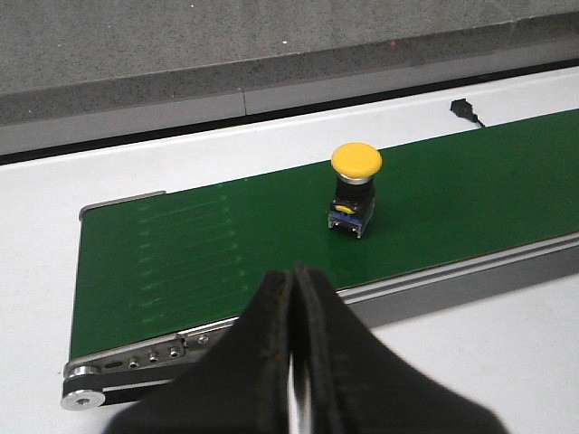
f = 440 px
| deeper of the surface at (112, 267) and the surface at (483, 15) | the surface at (483, 15) |
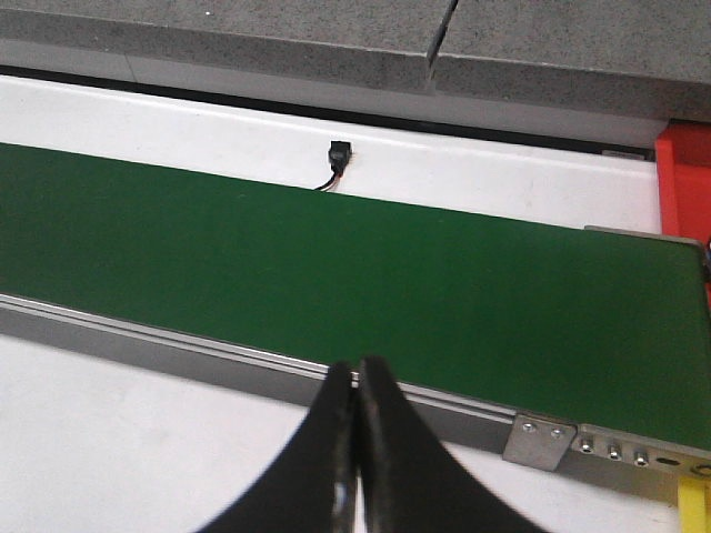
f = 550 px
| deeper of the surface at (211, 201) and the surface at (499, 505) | the surface at (211, 201) |
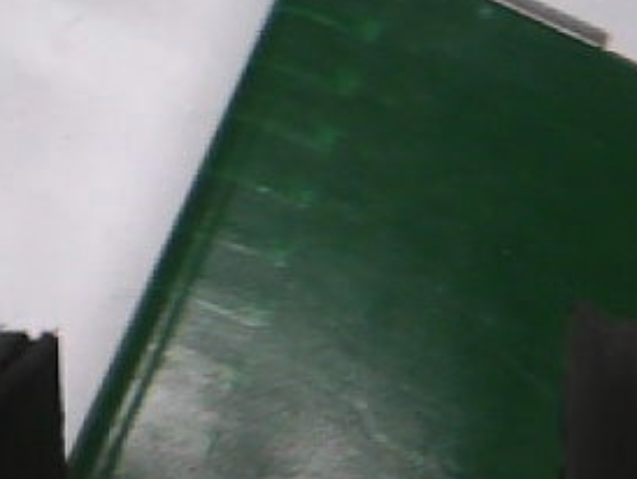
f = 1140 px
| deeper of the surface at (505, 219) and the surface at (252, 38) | the surface at (252, 38) |
